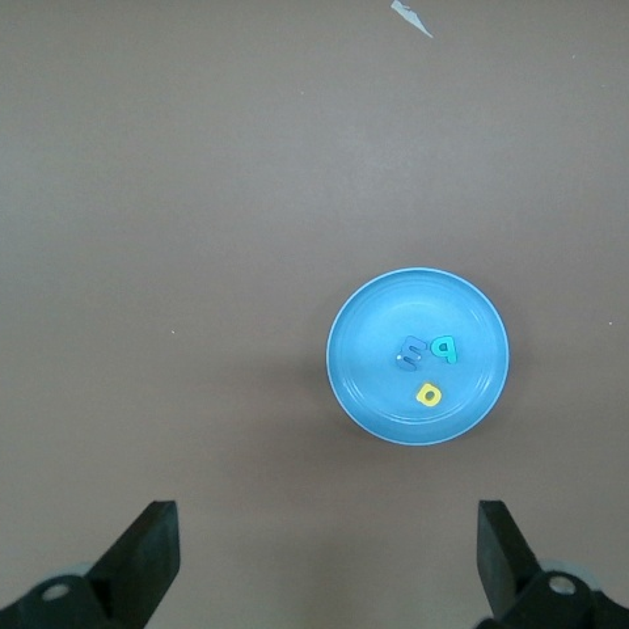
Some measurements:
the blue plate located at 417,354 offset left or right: Right 7cm.
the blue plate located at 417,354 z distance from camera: 57cm.
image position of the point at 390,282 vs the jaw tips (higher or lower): Higher.
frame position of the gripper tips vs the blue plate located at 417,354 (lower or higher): Lower.
